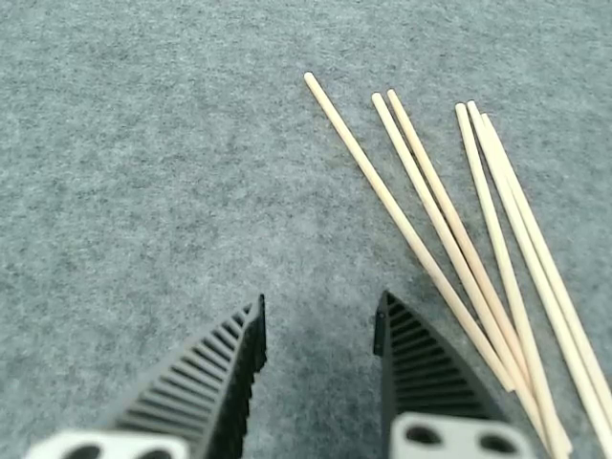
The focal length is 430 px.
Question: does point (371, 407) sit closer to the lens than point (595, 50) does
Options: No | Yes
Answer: Yes

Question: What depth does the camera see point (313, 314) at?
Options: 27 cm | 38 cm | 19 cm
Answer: 19 cm

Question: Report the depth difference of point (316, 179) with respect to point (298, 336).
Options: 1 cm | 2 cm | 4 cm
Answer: 4 cm

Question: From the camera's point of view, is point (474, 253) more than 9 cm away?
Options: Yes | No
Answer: Yes

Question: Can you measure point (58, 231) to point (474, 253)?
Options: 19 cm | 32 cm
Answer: 19 cm

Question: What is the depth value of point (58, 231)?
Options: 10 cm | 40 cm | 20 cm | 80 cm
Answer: 20 cm

